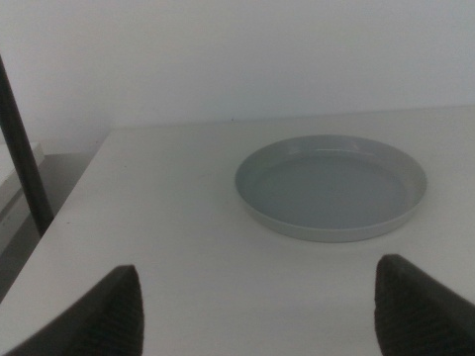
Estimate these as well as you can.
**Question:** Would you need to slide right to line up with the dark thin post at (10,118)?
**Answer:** nope

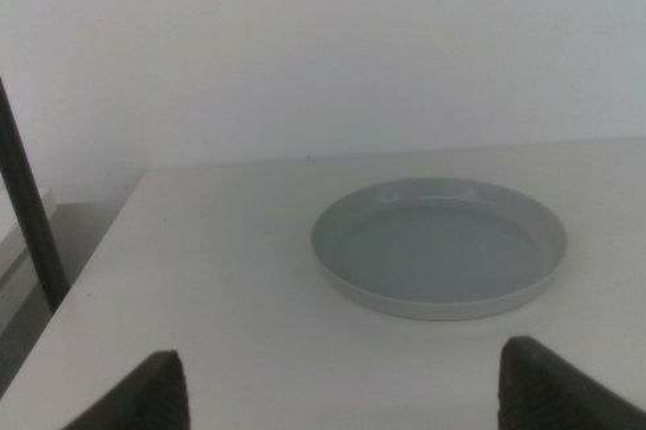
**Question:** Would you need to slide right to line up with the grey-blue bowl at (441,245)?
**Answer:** yep

